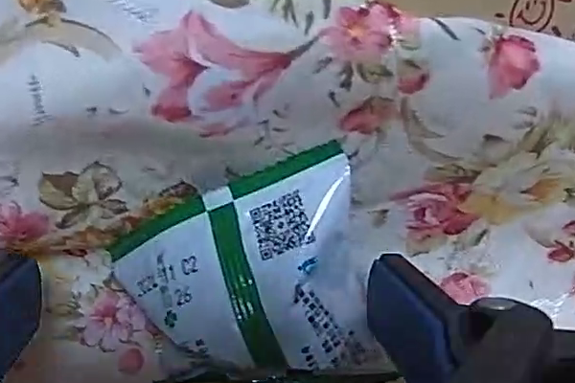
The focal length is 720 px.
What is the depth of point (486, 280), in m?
0.177
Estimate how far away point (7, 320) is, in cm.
12.4
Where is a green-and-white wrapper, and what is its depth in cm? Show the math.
Location: (262, 262)
Endpoints: (225, 184), (259, 374)
Span in the image = √((259 − 225)² + (374 − 184)²) = 193 px
True span ≈ 4.2 cm
Distance = focal length × true span ÷ span in the image = 720 × 4.2 ÷ 193 = 15.7 cm
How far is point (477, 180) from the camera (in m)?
0.156
